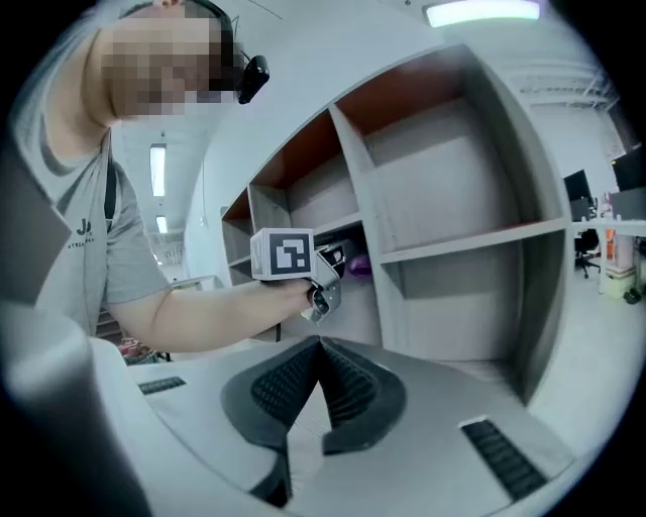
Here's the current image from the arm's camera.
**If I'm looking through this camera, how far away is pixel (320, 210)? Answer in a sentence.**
Its depth is about 41.2 centimeters.

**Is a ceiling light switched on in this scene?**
Yes, a ceiling light is switched on.

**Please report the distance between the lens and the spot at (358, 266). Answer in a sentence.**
It's about 27.9 centimeters away.

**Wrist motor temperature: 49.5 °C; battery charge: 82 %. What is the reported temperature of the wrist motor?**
The wrist motor temperature is reported as 49.5 °C.

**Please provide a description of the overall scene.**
A person in a grey short-sleeved shirt reaches toward a grey shelving unit while holding a device with a patterned cube attached. The black jaws of a gripper appear in the foreground, and the room beyond is a brightly lit, office-like space with pale walls.

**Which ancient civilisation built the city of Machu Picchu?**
Machu Picchu was built by the Inca civilisation.

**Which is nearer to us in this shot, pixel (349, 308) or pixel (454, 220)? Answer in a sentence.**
Pixel (454, 220) sits closer.

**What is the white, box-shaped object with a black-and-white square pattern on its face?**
A fiducial marker cube.

